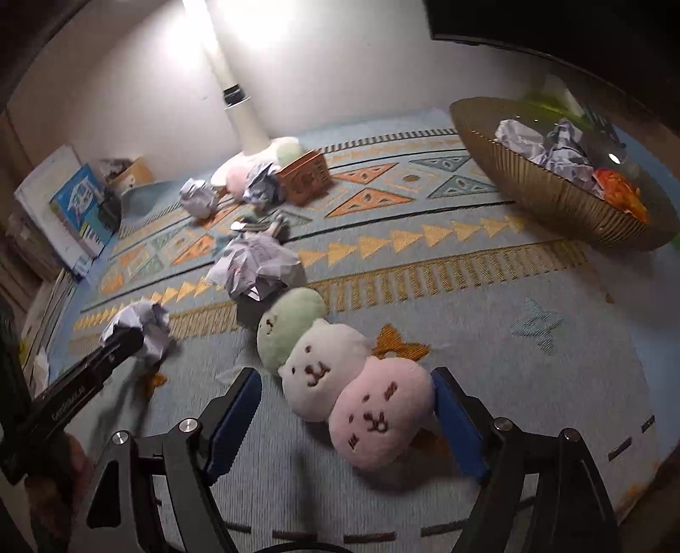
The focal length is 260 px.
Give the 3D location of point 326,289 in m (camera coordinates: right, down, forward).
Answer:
(-0.012, -0.008, 0.188)

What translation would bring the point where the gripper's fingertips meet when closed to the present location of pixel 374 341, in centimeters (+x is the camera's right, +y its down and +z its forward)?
(1.8, -1.2, 2.6)

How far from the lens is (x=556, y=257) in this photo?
6.09 inches

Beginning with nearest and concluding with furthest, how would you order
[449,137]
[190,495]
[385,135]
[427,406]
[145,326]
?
[190,495]
[427,406]
[145,326]
[449,137]
[385,135]

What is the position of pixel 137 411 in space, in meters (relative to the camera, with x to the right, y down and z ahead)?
(-0.177, 0.095, 0.160)

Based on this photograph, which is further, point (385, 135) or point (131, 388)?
point (385, 135)

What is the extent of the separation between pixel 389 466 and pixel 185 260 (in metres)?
0.286

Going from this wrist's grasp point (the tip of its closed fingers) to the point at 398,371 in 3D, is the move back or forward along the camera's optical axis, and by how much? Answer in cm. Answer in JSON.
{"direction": "back", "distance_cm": 3.0}

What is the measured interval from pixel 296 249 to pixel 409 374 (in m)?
0.158

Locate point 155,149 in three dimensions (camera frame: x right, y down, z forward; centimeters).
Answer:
(-39.9, -32.4, 37.9)

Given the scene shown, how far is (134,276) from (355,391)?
361 millimetres

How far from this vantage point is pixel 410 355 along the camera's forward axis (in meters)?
0.145

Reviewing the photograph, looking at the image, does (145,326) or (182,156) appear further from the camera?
(182,156)

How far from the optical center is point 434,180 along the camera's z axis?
0.240 metres

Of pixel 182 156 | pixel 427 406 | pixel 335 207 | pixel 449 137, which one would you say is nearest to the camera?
pixel 427 406

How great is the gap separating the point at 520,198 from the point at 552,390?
0.136 metres

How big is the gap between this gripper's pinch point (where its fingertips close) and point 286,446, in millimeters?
56

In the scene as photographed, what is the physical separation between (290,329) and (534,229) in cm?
21.2

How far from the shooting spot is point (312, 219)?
243 mm

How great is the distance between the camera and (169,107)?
318 mm

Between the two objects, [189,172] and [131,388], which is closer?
[131,388]

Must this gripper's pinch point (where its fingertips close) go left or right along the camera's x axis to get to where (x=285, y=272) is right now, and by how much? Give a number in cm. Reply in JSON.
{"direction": "left", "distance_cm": 3.4}

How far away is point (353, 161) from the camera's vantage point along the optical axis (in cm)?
30.2

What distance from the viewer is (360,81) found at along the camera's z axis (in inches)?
13.06

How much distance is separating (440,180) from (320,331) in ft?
0.706

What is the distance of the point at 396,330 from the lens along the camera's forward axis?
15.7 cm

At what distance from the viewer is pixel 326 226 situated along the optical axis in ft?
0.754
